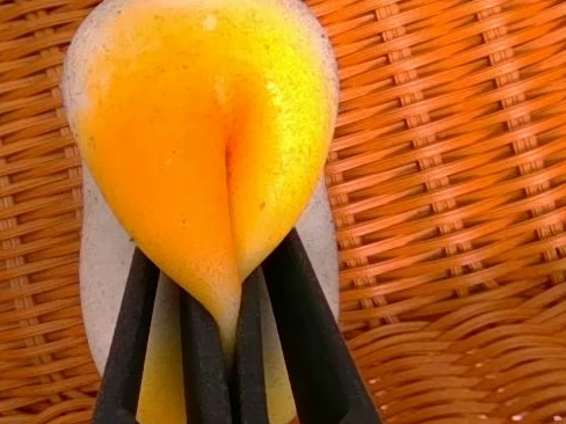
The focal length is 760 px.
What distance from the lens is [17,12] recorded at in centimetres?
21.2

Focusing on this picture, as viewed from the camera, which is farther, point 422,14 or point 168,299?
point 422,14

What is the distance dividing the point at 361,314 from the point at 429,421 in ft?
0.146

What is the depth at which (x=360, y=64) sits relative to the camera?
0.695 ft

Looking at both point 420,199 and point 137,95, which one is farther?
point 420,199

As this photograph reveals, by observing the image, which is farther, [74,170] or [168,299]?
[74,170]

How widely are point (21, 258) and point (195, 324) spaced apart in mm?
140

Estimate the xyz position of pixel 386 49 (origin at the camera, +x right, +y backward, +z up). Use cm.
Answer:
(2.6, -21.1, 4.4)

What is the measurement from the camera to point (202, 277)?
0.305ft

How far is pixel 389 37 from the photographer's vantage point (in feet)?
0.693

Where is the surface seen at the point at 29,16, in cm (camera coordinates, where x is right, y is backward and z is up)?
(-7.5, -21.3, 5.8)

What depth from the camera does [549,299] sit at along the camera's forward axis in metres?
0.204

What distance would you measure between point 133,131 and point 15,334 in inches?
5.68

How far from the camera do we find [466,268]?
0.700 ft

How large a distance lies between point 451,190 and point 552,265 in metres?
0.031

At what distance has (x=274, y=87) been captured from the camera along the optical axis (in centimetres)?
9.6

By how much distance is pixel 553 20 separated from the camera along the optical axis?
211 mm

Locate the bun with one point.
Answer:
(205, 117)
